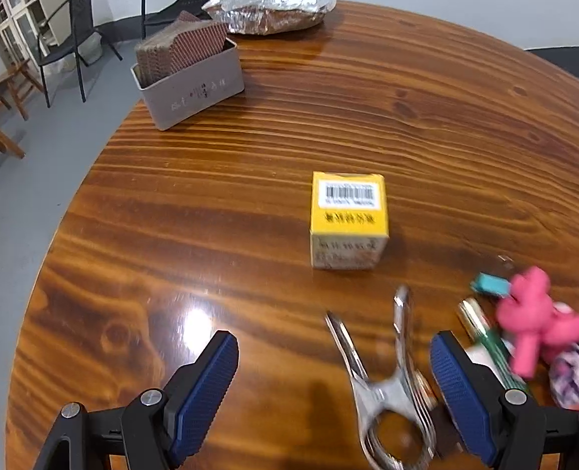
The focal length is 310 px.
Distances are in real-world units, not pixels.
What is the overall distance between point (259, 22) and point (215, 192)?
0.923 feet

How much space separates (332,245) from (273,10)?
35.4 centimetres

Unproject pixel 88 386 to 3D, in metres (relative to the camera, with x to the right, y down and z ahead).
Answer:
(-0.161, 0.111, 0.181)

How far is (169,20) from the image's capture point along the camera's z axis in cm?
128.5

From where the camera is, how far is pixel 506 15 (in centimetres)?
101.1

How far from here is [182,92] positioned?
0.28 meters

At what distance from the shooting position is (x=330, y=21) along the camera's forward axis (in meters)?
0.41

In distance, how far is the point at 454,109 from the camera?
29.1cm

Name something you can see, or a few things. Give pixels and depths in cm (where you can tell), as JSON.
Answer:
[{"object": "foil-covered dish", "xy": [274, 4]}, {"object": "metal clip", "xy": [389, 396], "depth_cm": 14.2}, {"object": "yellow box", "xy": [349, 222], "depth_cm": 17.0}]

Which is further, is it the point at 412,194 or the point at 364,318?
the point at 412,194

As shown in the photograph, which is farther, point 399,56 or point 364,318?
point 399,56

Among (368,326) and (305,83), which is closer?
(368,326)

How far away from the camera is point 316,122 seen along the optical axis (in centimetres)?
28.4

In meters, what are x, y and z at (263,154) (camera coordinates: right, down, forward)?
(-0.024, -0.072, 0.268)

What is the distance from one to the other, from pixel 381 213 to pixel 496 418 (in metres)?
0.13

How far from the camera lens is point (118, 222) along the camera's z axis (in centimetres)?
24.8

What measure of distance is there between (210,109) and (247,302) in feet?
0.71

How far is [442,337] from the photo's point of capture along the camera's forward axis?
99 millimetres
